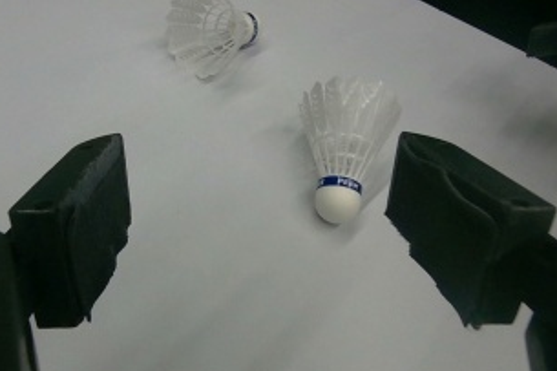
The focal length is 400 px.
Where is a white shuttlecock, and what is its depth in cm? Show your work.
Position in the image: (210, 30)
Edge pixels: (181, 65), (228, 0)
Apparent size = sqrt((228 - 181)^2 + (65 - 0)^2) = 80 px
Real size: about 6.0 cm
Distance = focal length * real size / apparent size = 400 * 6.0 / 80 = 30.0 cm
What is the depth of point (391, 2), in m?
0.461
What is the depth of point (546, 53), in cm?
30.9
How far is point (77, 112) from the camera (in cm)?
25.8
